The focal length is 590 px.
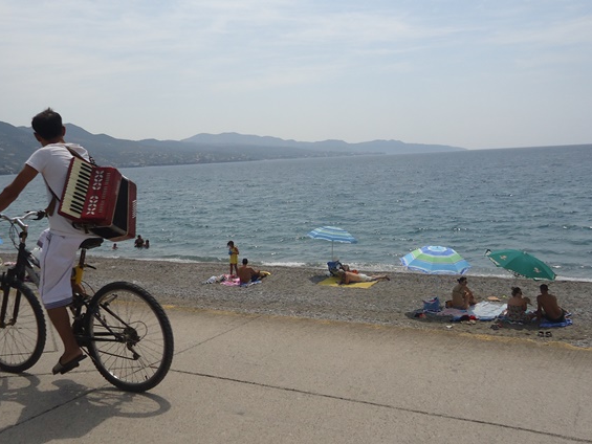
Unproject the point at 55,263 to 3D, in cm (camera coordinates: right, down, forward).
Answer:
(-162, 28, 388)

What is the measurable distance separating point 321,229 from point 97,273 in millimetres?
7489

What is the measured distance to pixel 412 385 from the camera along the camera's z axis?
13.5ft

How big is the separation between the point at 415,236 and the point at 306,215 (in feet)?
49.2

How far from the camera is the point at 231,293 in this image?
47.0ft

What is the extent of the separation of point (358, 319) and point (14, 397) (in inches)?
226

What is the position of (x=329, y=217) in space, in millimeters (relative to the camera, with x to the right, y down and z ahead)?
(2572, -358, 45215)

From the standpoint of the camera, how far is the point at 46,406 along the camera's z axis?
385cm

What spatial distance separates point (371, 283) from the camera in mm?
15758

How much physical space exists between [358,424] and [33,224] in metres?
45.1

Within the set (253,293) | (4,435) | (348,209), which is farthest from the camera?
(348,209)

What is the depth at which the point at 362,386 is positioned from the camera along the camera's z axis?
4.11m

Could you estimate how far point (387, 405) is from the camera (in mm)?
3760

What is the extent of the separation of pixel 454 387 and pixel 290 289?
11.0 meters

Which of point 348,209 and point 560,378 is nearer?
point 560,378

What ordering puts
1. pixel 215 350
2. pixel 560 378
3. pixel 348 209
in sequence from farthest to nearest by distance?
1. pixel 348 209
2. pixel 215 350
3. pixel 560 378

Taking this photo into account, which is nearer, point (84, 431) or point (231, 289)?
point (84, 431)

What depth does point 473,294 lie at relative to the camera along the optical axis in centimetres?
1330

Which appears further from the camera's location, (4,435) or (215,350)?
(215,350)

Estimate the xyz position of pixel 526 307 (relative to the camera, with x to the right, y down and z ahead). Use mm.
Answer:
(4395, 1631, 11307)

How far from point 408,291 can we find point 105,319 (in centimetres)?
1137

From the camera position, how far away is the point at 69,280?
13.1 ft

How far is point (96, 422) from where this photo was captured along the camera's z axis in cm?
359
